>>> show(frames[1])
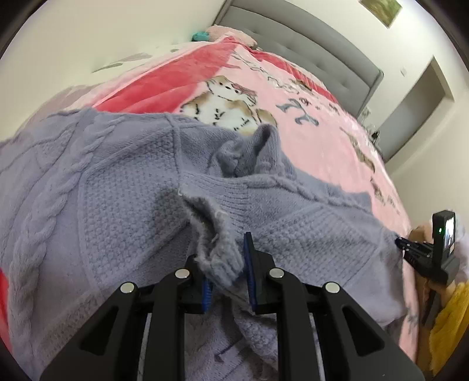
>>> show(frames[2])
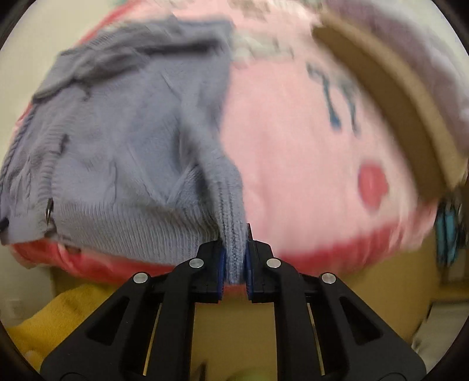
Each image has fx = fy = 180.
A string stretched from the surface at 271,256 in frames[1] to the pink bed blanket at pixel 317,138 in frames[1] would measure 41.6 centimeters.
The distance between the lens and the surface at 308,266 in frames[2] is 18.2 centimeters.
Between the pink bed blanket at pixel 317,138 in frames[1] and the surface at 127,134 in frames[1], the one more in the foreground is the surface at 127,134 in frames[1].
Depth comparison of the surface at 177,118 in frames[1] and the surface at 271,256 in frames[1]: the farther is the surface at 177,118 in frames[1].
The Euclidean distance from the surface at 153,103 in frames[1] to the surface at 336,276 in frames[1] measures 30.9 centimeters.
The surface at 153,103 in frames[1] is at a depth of 22.1 centimeters.
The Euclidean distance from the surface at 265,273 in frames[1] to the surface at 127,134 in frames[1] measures 17.2 centimeters.
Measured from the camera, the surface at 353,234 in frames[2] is 19.1 centimeters away.
